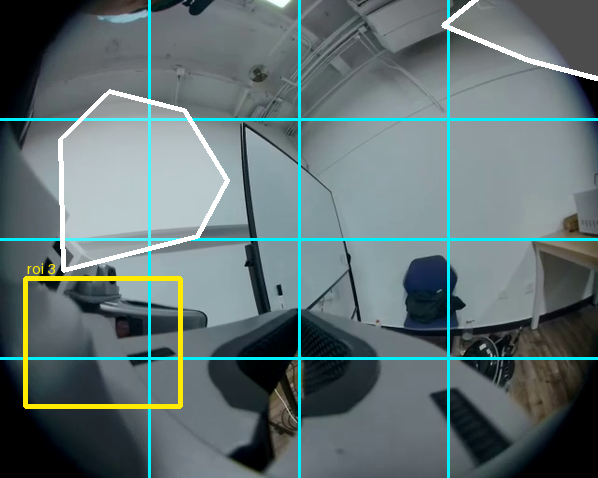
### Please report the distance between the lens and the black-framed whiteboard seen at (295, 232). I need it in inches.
roughly 26.8 in

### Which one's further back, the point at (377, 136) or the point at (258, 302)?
the point at (377, 136)

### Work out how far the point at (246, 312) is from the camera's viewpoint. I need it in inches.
roughly 44.9 in

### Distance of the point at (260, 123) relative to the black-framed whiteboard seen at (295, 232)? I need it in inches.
roughly 79.9 in

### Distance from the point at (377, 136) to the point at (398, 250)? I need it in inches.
roughly 48.1 in

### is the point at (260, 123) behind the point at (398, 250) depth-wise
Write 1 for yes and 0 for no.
1

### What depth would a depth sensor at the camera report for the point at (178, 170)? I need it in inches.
roughly 36.1 in

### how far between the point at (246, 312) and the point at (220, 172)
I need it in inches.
roughly 52.6 in

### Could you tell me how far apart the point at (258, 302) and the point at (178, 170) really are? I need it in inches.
roughly 51.6 in

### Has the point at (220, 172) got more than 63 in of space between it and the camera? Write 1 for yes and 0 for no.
0

